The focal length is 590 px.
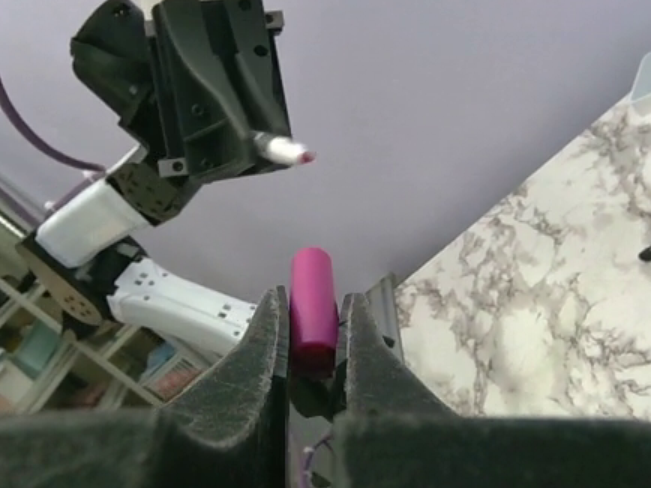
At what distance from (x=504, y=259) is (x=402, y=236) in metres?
0.211

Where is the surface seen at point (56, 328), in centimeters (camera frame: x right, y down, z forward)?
(-123.6, 38.5, 274.9)

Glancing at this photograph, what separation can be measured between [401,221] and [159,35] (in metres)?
0.582

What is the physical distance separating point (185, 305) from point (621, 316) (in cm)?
42.1

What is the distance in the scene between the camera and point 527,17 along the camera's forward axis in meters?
0.734

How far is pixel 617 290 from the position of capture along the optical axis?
1.664 feet

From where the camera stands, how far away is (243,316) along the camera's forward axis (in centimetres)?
61.2

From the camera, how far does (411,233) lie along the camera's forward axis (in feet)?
2.850

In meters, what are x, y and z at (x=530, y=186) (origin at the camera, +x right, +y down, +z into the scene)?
(0.268, -0.075, 0.757)

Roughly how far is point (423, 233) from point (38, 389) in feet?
7.319

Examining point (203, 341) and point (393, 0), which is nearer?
point (203, 341)

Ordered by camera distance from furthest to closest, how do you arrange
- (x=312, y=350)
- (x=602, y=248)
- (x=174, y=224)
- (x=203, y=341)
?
(x=174, y=224) → (x=203, y=341) → (x=602, y=248) → (x=312, y=350)

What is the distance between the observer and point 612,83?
0.762 m

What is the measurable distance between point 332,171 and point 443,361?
1.063 feet

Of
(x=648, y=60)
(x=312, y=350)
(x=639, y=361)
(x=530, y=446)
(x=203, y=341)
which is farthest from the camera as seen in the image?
(x=648, y=60)

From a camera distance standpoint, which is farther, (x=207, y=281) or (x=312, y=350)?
(x=207, y=281)

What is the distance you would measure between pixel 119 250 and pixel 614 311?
50.4cm

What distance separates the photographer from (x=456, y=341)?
0.643m

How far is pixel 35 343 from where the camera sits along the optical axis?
2.687m

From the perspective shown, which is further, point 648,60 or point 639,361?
point 648,60

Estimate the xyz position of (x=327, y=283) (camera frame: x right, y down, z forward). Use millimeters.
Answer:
(1, 9, 143)

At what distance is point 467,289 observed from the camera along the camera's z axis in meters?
0.705

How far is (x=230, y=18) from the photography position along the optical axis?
318 millimetres
